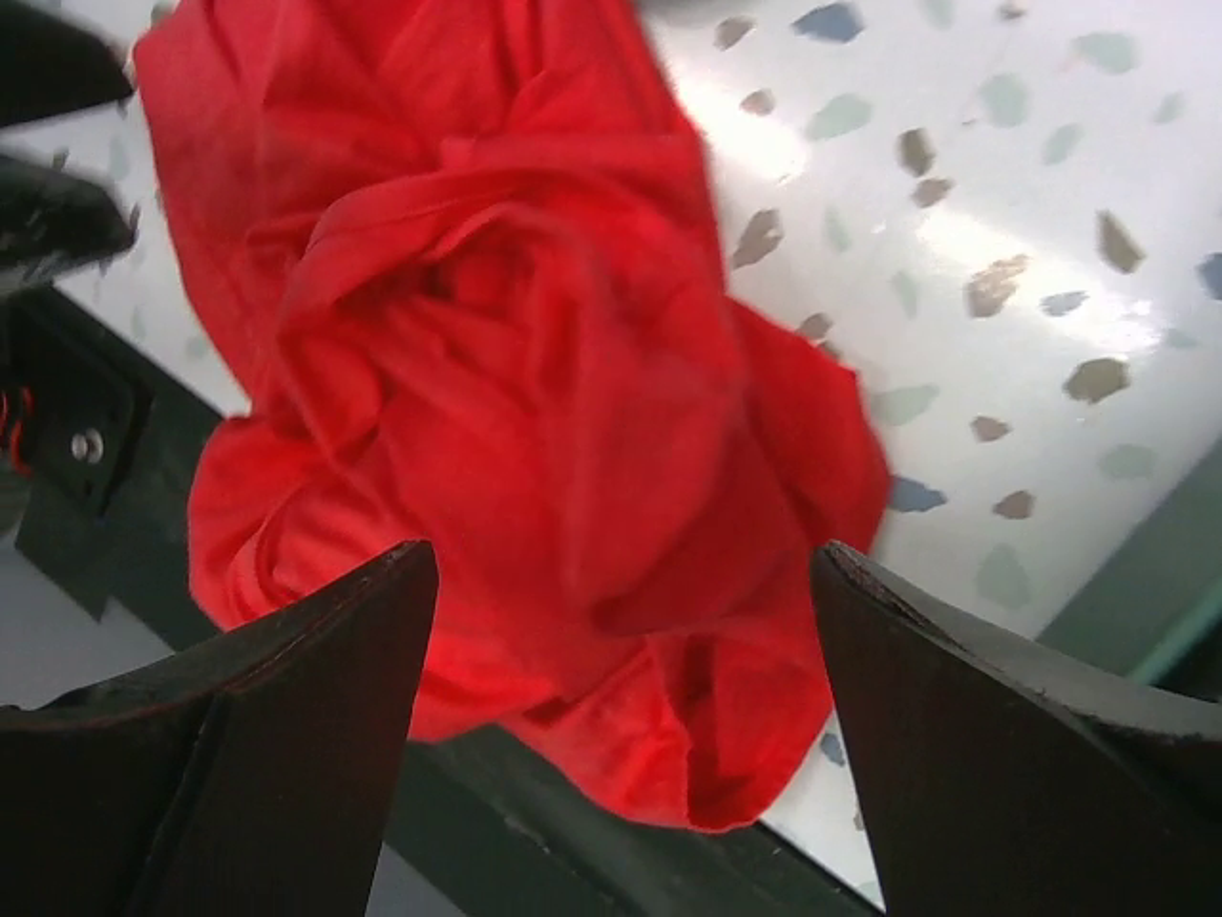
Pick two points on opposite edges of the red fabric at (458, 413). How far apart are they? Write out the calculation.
Real size ≈ 19.9 cm
Endpoints: (213, 440), (846, 372)
Size in pixels = √((846 - 213)² + (440 - 372)²) = 637 px
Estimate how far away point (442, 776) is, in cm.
30.3
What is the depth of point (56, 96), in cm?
15.5
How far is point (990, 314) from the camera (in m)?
0.222
